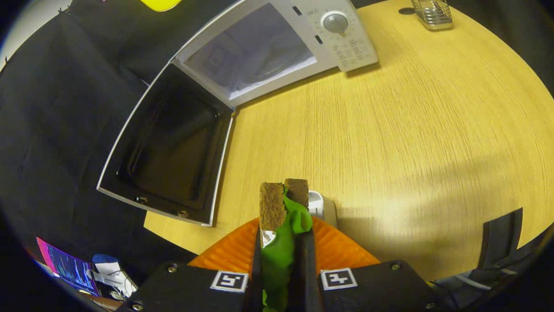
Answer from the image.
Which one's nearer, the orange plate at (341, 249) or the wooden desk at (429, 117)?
orange plate
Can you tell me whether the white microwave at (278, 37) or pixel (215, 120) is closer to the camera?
white microwave at (278, 37)
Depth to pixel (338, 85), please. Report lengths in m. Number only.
0.365
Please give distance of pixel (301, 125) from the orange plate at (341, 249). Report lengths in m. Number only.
0.309
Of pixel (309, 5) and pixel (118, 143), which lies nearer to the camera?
pixel (309, 5)
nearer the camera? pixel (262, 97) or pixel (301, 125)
pixel (301, 125)
